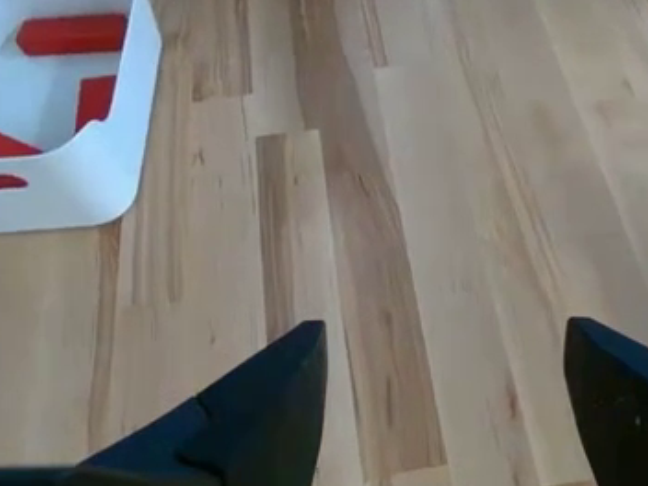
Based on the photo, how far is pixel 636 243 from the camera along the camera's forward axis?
1.146 ft

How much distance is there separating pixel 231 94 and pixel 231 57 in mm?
37

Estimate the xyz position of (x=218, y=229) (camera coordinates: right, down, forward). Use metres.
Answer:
(-0.065, -0.009, 0.389)

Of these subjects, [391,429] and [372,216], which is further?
[372,216]

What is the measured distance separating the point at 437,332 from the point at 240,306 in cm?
11.7

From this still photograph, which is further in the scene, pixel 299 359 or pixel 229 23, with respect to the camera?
pixel 229 23

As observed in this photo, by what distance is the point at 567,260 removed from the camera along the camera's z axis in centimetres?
35.0

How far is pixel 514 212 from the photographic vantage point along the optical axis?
1.211ft

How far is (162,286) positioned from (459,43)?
0.901ft

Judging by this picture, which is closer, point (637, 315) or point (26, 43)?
point (637, 315)

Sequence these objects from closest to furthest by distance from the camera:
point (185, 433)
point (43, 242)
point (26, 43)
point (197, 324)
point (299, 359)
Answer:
1. point (185, 433)
2. point (299, 359)
3. point (197, 324)
4. point (43, 242)
5. point (26, 43)

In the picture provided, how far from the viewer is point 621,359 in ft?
0.267

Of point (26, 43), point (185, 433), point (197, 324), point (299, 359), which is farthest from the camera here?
point (26, 43)

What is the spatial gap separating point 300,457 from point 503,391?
0.257m

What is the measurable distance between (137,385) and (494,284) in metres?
0.212

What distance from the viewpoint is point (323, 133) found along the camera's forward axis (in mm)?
416

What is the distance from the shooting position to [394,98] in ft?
1.391

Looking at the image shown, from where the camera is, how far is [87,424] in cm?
34.0

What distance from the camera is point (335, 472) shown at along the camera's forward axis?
1.022 ft

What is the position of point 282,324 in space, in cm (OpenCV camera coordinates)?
(-2.3, 4.8, 35.3)

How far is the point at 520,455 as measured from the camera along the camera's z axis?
0.995 ft

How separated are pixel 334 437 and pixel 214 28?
0.326 meters

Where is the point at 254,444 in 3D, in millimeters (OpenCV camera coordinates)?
(-8, 23, 69)
